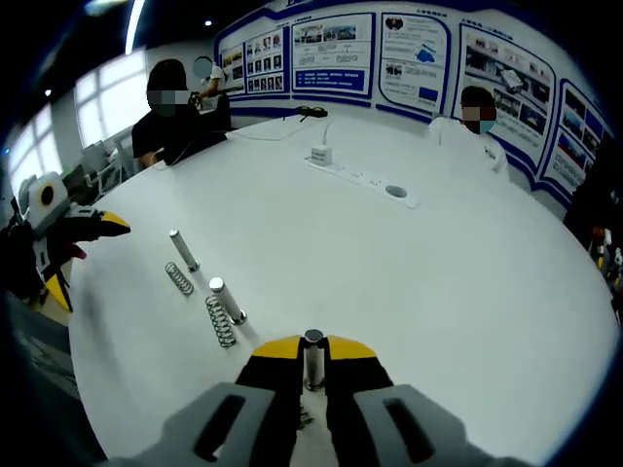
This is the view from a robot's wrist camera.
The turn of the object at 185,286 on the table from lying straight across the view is 34 deg.
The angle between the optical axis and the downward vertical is 48 deg.
